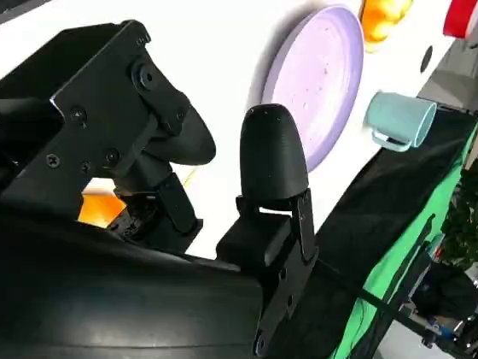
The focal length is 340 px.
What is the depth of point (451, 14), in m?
0.69
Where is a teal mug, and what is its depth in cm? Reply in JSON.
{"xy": [398, 117], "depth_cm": 54.5}
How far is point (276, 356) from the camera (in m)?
0.80
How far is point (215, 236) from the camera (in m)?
0.37
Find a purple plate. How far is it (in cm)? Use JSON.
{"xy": [314, 76], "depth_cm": 38.8}
